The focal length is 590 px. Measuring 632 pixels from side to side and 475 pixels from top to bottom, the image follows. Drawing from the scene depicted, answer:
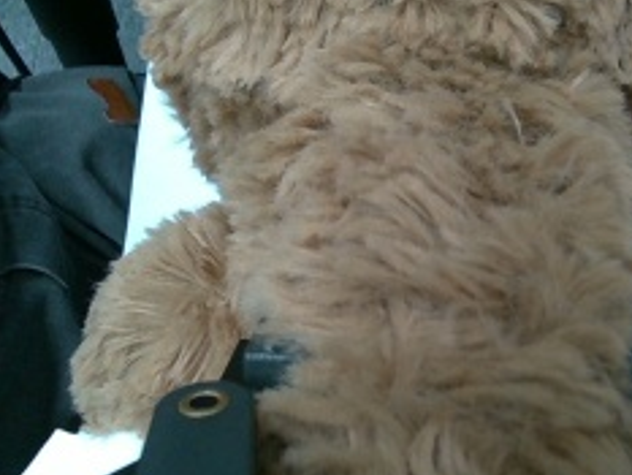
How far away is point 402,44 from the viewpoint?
0.088 m

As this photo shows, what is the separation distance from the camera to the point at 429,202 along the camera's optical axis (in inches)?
3.19

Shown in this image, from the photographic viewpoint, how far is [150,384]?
9.8 centimetres

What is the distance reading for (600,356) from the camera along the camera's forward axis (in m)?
0.072

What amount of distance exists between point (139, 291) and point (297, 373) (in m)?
0.051

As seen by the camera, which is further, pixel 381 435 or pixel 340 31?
pixel 340 31

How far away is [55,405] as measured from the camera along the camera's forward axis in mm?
320

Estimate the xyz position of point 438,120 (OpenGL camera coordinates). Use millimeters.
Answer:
(18, 17, -85)

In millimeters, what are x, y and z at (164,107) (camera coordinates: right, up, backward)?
(-68, 59, -280)

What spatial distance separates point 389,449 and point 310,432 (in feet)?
0.034

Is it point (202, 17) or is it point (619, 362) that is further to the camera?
point (202, 17)

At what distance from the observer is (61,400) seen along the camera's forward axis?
321mm

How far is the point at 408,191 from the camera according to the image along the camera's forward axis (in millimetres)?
82

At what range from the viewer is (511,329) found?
0.075 m

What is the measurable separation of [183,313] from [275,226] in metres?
0.032

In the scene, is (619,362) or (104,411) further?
(104,411)

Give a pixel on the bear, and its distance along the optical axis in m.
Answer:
(443, 248), 0.079 m
